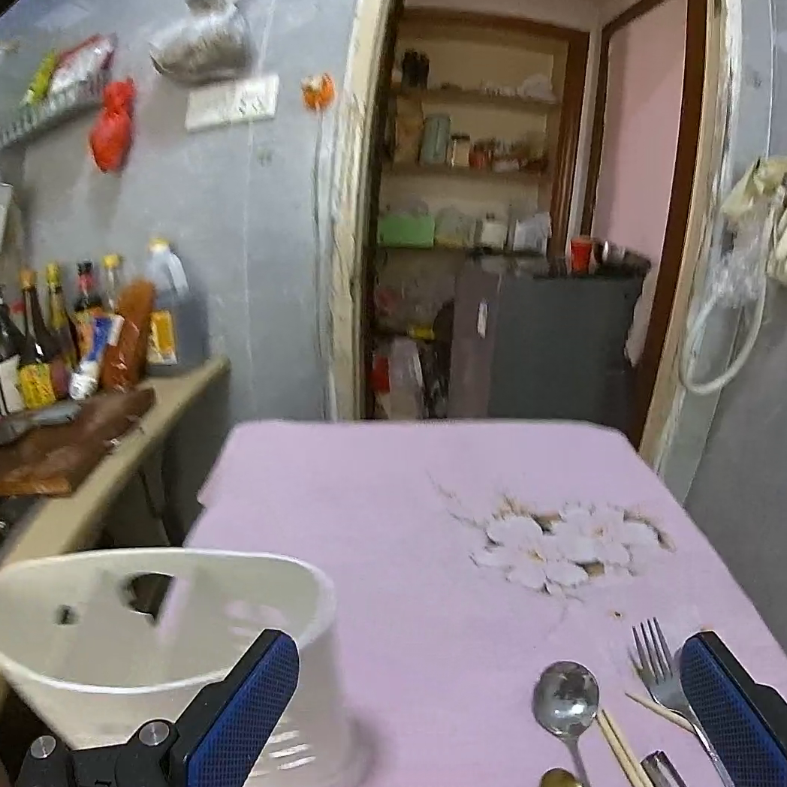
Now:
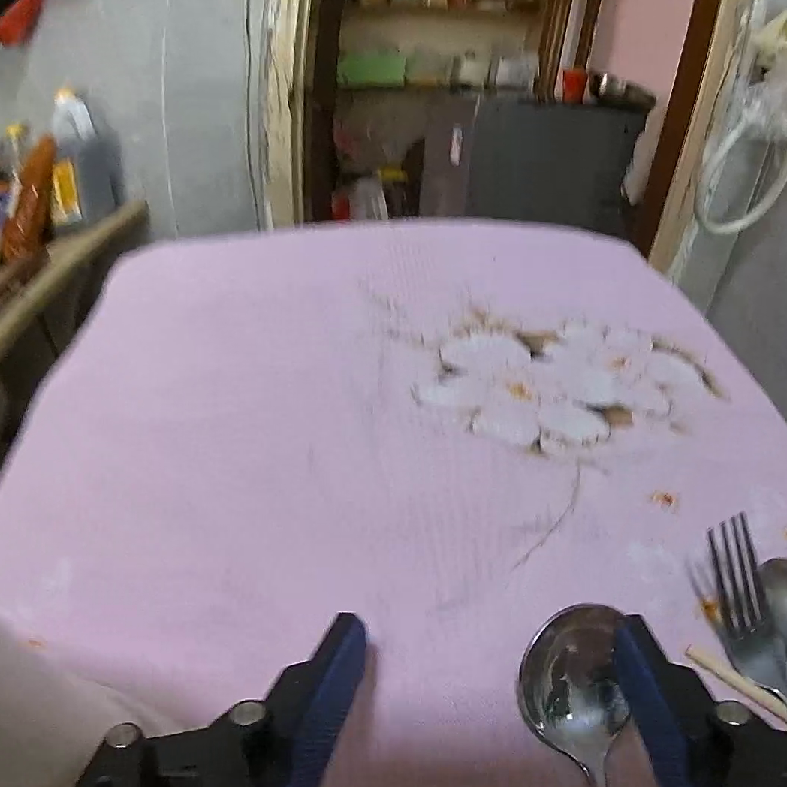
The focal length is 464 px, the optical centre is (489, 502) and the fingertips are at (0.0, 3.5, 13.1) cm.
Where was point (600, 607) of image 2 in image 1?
[575, 664]
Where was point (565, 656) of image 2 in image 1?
[554, 685]
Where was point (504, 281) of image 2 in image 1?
[526, 474]
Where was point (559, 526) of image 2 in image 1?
[554, 631]
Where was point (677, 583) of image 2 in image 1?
[622, 658]
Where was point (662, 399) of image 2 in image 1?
[626, 554]
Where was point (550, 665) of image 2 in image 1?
[552, 688]
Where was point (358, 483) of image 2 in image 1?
[444, 608]
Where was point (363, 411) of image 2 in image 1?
[440, 566]
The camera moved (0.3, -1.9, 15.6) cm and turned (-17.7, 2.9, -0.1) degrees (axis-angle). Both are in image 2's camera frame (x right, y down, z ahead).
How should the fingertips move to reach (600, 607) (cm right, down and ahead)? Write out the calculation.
Match in image 1: (575, 664)
Lens distortion: too large to triangulate
Depth ≈ 13.5 cm
Right of the camera ≈ 3.3 cm
Down from the camera ≈ 3.2 cm
Offset = (right, down, depth) - fingertips = (3.3, 3.2, 13.5) - (0.0, 3.5, 13.1) = (3.3, -0.3, 0.4) cm
Between the fingers? maybe
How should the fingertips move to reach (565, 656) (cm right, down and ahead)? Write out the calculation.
Match in image 1: (554, 685)
Lens distortion: too large to triangulate
Depth ≈ 12.8 cm
Right of the camera ≈ 2.2 cm
Down from the camera ≈ 4.5 cm
Offset = (right, down, depth) - fingertips = (2.2, 4.5, 12.8) - (0.0, 3.5, 13.1) = (2.2, 1.0, -0.3) cm
Between the fingers? maybe
